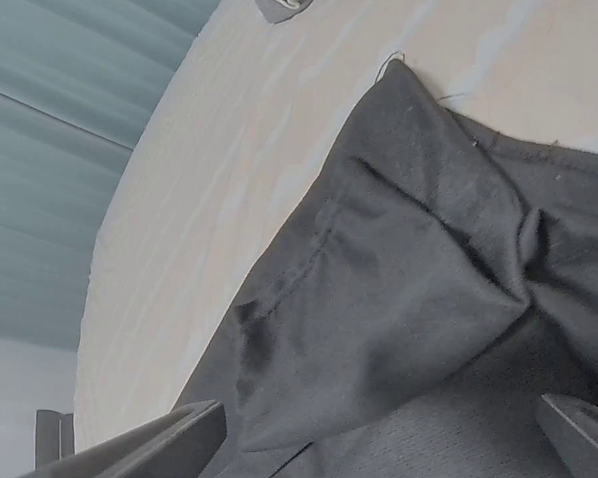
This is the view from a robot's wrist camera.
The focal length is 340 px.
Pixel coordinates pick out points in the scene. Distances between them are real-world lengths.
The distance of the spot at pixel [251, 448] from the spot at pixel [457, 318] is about 15 centimetres.
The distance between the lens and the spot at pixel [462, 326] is 11 centimetres.
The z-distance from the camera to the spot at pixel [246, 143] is 34 centimetres.
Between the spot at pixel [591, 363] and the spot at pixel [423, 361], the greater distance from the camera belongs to the spot at pixel [423, 361].
